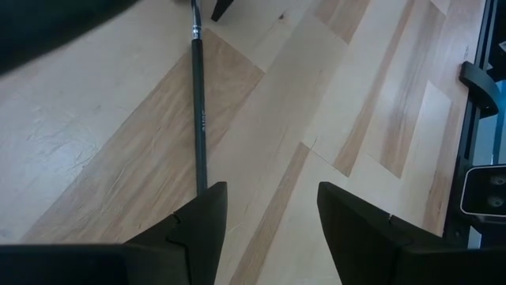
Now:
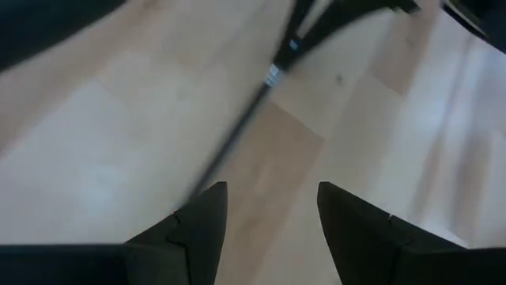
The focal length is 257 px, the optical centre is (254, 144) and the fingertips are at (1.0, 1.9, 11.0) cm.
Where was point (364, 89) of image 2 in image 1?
[306, 29]
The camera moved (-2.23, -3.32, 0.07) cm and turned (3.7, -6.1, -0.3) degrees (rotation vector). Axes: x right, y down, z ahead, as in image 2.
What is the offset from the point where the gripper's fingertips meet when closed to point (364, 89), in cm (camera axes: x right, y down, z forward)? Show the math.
Same point in image 1: (306, 29)
Lens distortion: small
Corrected for the turn = (306, 29) rotated by (-3.7, 6.1, 0.3) degrees = (334, 46)
Shift in y = 46 - 89 = -43 px
Pixels from centre = 46 - 144 = -98 px
Depth = (focal length × move down - pixels from centre × move ahead) / shift = (257 × (-3.32) - (-98) × 0.07) / (-43) = (-853.24 - (-6.86)) / (-43) = -846.38 / (-43) = 19.7 cm
Right of the camera = (x - centre x) × depth / focal length = (364 - 254) × 19.7 / 257 = 8.4 cm
Down from the camera = (y - centre y) × depth / focal length = (89 - 144) × 19.7 / 257 = -4.2 cm
Offset = (right, down, depth) - fingertips = (8.4, -4.2, 19.7) - (1.0, 1.9, 11.0) = (7.4, -6.1, 8.7) cm
Between the fingers? no
